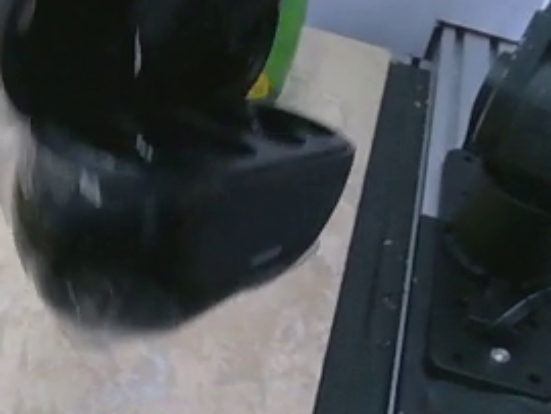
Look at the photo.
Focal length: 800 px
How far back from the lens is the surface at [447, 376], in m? 0.399 m
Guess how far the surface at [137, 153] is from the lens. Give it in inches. 3.8 in
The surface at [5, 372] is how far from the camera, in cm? 35.5 cm
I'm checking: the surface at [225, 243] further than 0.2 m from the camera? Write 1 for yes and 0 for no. 0
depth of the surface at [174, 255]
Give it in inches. 3.5 in
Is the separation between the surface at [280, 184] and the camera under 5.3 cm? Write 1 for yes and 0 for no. 0
